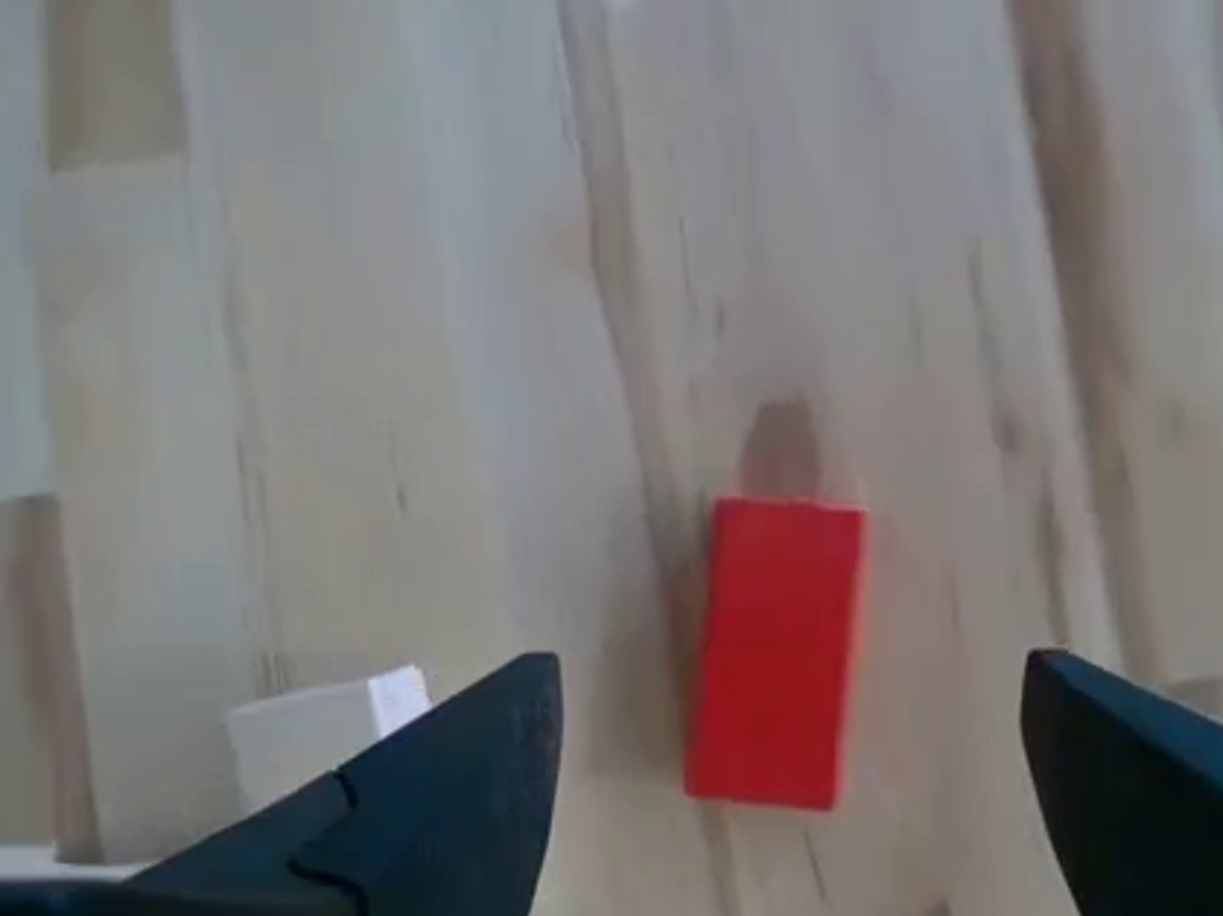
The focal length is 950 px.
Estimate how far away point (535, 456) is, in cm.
20.2
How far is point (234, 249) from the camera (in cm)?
20.3
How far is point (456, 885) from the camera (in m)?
0.07
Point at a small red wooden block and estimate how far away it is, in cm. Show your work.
Pixel: (774, 649)
Opposite edges: (759, 802), (791, 501)
Apparent size = √((791 − 759)² + (802 − 501)²) = 303 px
Physical size ≈ 6.0 cm
Distance = focal length × physical size ÷ apparent size = 950 × 6.0 ÷ 303 = 18.8 cm
